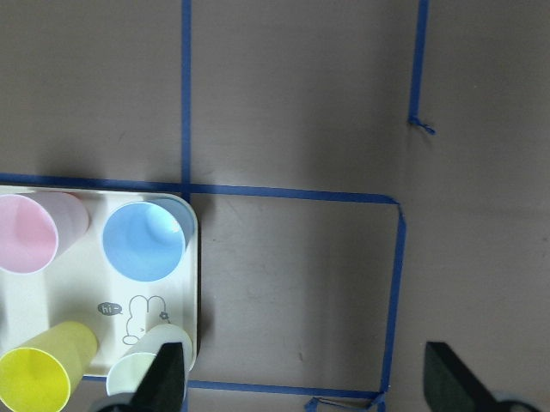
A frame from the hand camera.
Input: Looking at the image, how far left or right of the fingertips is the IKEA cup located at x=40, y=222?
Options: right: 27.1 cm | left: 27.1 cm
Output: left: 27.1 cm
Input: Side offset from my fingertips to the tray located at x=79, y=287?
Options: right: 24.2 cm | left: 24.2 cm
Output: left: 24.2 cm
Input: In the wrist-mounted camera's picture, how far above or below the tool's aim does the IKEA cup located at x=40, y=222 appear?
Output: Up: 1.0 cm.
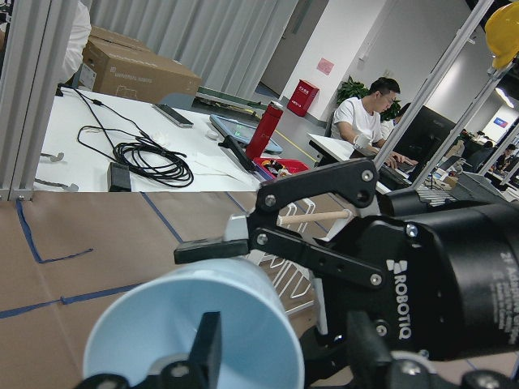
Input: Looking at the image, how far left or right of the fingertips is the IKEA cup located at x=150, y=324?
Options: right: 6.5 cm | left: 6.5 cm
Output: left: 6.5 cm
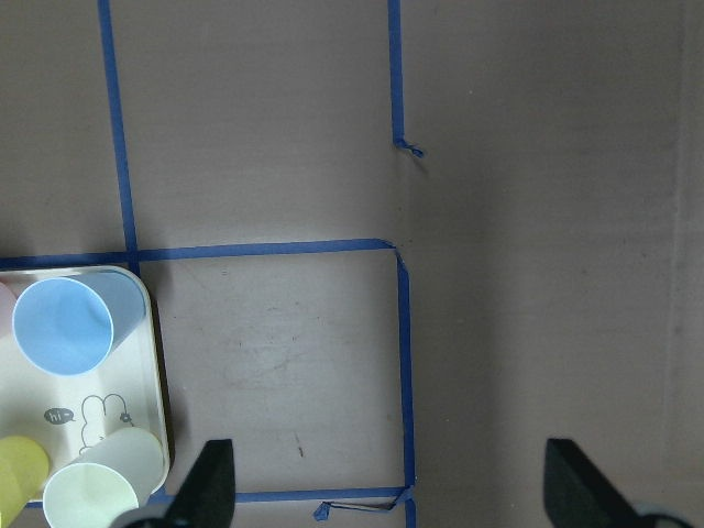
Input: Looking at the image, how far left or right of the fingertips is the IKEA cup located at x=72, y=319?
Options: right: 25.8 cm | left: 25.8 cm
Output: left: 25.8 cm
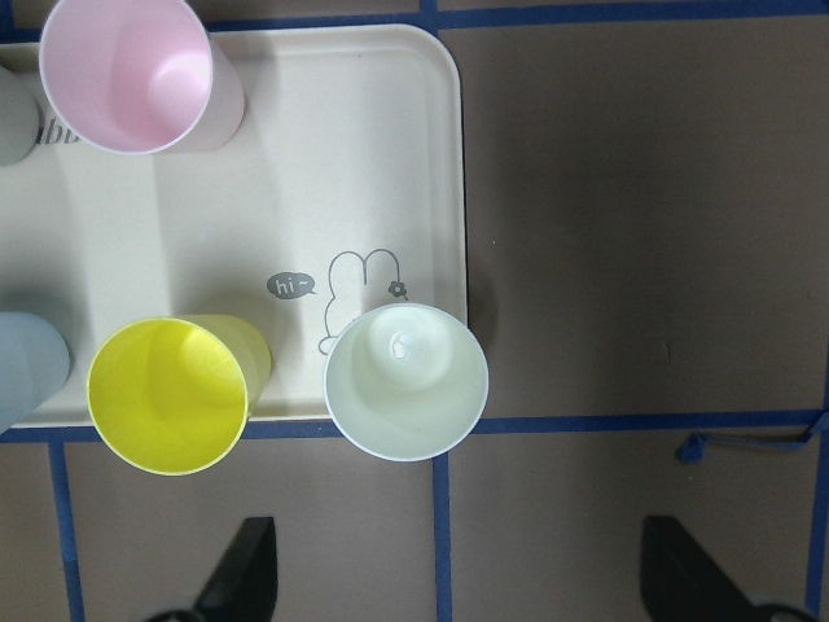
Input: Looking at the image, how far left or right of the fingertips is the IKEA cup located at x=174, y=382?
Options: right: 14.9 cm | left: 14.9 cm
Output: left: 14.9 cm
